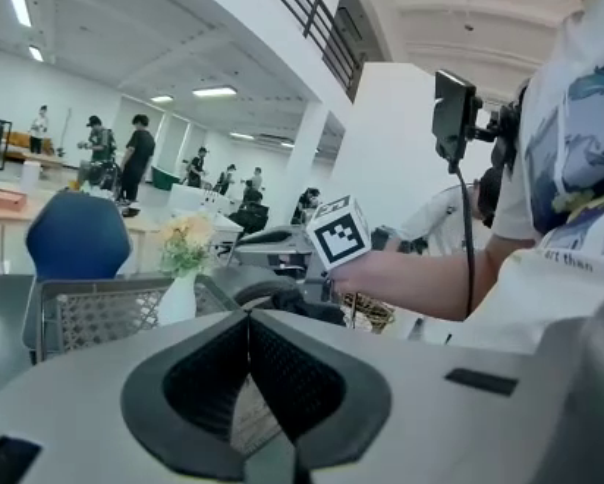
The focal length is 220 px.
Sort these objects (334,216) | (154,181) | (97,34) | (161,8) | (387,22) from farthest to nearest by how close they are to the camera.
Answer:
1. (154,181)
2. (387,22)
3. (97,34)
4. (161,8)
5. (334,216)

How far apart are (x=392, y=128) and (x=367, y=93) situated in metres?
0.799

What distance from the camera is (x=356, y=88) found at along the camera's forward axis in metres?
3.534

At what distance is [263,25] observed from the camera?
1.435m

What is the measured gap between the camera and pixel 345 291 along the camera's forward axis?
1.133ft

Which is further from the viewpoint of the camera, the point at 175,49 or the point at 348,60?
the point at 348,60

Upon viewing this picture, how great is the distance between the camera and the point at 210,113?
473.4cm

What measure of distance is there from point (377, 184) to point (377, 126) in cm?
93.7

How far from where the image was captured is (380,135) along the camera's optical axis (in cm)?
329.5

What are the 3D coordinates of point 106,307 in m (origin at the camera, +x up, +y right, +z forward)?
(-0.219, -0.545, 0.482)

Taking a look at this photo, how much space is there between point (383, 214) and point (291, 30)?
2712 mm

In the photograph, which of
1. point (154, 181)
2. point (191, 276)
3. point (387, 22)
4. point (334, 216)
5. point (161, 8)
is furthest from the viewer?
point (154, 181)

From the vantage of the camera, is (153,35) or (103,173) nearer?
(103,173)

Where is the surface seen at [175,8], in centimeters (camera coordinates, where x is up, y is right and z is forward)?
(243.9, -117.1, 126.1)

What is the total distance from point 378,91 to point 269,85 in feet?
6.062

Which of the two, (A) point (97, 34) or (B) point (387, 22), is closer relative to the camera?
(A) point (97, 34)

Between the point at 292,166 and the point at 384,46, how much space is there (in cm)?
409.0

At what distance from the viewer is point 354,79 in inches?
136.06

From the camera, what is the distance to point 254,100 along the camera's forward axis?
12.389 ft

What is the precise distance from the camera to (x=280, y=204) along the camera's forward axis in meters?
3.123

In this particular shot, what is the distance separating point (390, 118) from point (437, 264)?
3658mm

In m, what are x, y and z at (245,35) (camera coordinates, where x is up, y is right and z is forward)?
(1.878, -0.410, 1.455)

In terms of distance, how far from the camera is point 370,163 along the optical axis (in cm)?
340.8
